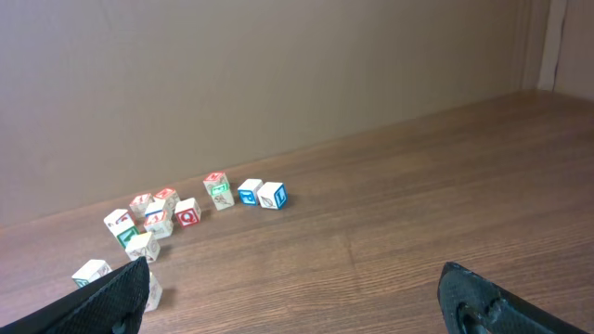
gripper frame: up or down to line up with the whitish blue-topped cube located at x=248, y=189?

down

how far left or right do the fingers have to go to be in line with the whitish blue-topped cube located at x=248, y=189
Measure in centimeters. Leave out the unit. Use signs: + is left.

+7.5

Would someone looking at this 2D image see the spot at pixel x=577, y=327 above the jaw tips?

no

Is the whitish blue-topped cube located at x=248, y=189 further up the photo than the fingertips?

yes

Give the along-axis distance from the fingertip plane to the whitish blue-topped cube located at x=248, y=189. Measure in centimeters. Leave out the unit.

34.3

